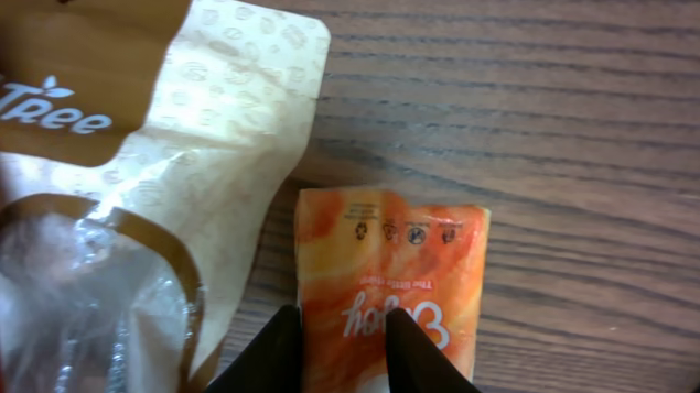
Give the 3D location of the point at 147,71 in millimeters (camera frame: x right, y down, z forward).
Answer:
(-57, -35, 98)

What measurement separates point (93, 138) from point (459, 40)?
110 millimetres

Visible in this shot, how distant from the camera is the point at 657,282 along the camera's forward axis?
120mm

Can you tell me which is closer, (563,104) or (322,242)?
(322,242)

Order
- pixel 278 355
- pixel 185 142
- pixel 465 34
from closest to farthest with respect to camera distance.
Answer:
pixel 278 355 → pixel 185 142 → pixel 465 34

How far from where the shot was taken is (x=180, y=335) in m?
0.11

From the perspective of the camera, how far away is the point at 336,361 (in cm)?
8.6

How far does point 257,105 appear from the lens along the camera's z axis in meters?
0.10

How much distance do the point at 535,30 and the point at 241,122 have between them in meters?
0.10

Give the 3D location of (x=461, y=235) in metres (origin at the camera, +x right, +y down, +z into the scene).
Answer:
(0.028, 0.010, 0.091)

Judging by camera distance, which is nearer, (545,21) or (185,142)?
(185,142)

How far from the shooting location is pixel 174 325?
0.11m

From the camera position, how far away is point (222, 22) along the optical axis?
10.9 centimetres

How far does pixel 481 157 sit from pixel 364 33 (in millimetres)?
55

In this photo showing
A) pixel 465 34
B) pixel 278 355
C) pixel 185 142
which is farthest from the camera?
pixel 465 34

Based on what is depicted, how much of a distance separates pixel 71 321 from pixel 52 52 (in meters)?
0.07

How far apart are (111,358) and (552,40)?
0.16 meters

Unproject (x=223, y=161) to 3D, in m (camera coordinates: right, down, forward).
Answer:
(-0.035, -0.010, 0.097)

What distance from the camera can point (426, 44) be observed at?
11.5 cm

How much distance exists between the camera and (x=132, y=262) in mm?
93

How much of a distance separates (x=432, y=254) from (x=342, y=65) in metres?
0.07

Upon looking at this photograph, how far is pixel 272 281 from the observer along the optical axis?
118 mm

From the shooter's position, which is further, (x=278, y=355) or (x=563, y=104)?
(x=563, y=104)
